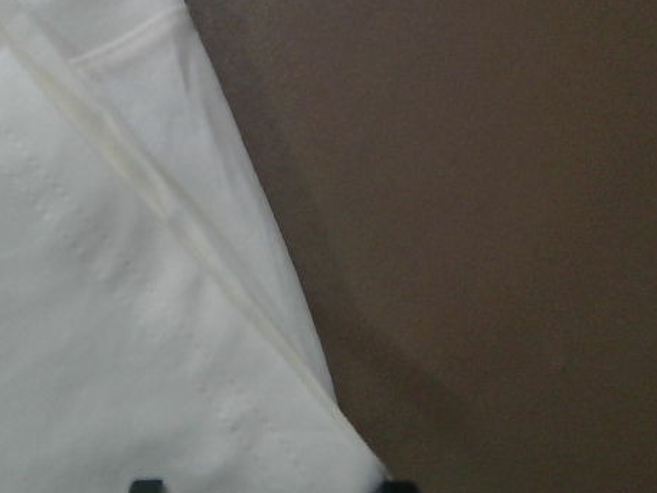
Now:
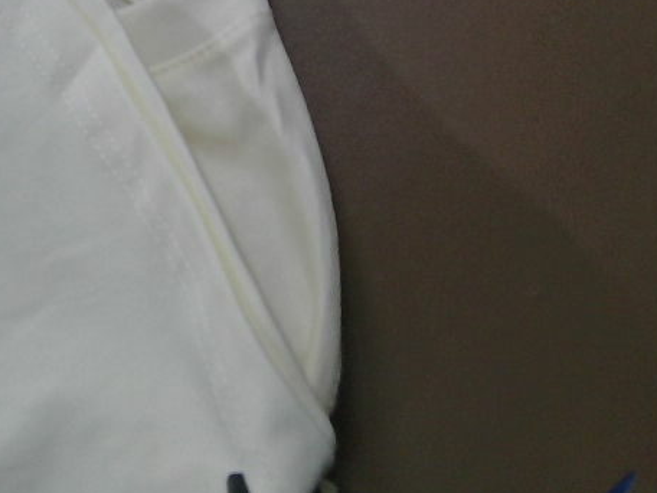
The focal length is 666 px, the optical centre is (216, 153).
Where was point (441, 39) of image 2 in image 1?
[440, 77]
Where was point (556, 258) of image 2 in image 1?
[575, 322]
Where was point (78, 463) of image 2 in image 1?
out of view
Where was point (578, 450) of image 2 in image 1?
out of view
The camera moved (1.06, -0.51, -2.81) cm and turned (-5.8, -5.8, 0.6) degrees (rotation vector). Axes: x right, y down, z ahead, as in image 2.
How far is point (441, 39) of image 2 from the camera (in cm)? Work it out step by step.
In image 1: (440, 77)
Lens distortion: small
Corrected for the turn = (440, 77) rotated by (5.8, 5.8, -0.6) degrees = (522, 0)
Disparity in x = 522 - 441 = 81 px
Pixels from centre = 522 - 216 = 306 px
Depth = (focal length × move right - pixels from centre × move ahead) / disparity = (666 × 1.06 - 306 × (-2.81)) / 81 = (705.96 - (-859.86)) / 81 = 1565.82 / 81 = 19.3 cm
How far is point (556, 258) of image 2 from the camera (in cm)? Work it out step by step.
In image 1: (575, 322)
Lens distortion: small
Corrected for the turn = (575, 322) rotated by (5.8, 5.8, -0.6) degrees = (660, 256)
Disparity in x = 660 - 556 = 104 px
Pixels from centre = 660 - 216 = 444 px
Depth = (focal length × move right - pixels from centre × move ahead) / disparity = (666 × 1.06 - 444 × (-2.81)) / 104 = (705.96 - (-1247.64)) / 104 = 1953.6 / 104 = 18.8 cm
